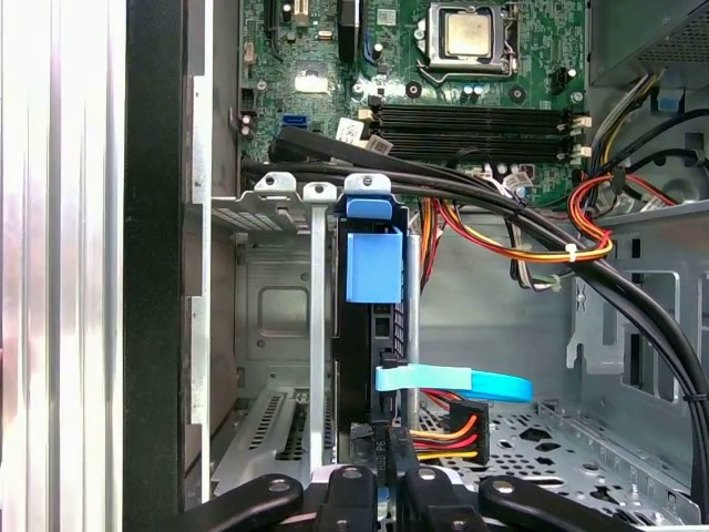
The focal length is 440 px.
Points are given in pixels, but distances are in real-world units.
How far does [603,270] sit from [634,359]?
136mm

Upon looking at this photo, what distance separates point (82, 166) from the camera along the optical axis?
312 millimetres

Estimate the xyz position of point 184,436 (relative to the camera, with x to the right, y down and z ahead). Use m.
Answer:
(-0.058, 0.056, 0.147)

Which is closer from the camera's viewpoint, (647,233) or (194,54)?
(194,54)

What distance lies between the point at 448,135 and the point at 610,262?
0.137 metres

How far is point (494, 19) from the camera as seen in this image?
306mm

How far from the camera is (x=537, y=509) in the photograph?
94 mm

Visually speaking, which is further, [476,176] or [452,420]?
[476,176]

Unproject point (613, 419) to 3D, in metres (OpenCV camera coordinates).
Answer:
(0.169, 0.097, 0.283)

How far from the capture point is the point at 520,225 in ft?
0.820

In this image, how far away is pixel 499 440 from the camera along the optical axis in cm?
27.1

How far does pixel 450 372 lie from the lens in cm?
15.8

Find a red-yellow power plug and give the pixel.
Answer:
(474, 433)

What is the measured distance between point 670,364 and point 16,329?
0.404 metres

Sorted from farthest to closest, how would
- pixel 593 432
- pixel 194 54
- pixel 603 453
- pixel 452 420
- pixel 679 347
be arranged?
pixel 593 432 > pixel 603 453 > pixel 679 347 > pixel 452 420 > pixel 194 54

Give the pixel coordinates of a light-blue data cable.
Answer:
(454, 384)

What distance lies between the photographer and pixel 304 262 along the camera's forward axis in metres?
0.307

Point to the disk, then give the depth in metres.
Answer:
[371, 334], 0.168 metres

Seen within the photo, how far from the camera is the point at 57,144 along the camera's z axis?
31.0 cm

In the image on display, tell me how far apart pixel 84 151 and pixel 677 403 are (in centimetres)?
40.6
